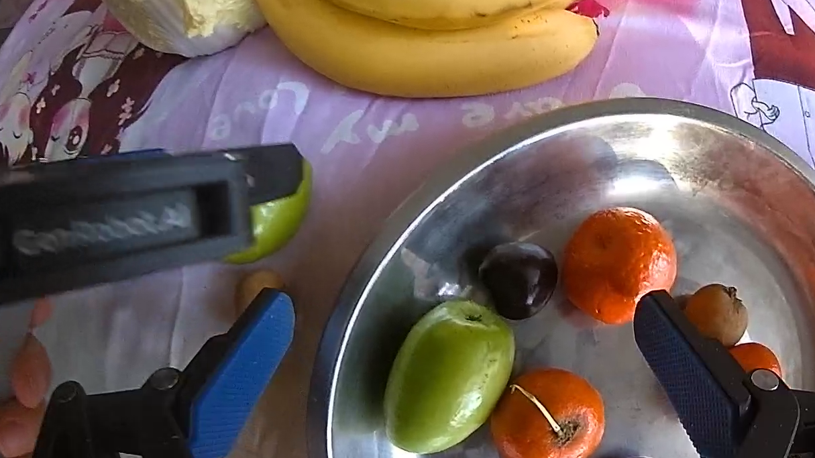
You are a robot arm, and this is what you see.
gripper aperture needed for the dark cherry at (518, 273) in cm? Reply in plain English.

Looks like 2.5 centimeters.

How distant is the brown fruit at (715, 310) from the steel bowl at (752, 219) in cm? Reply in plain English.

That's roughly 5.1 centimeters.

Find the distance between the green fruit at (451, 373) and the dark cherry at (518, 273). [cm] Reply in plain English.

4.1 centimeters or so.

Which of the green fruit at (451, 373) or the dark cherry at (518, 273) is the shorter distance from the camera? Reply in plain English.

It looks like the green fruit is nearer.

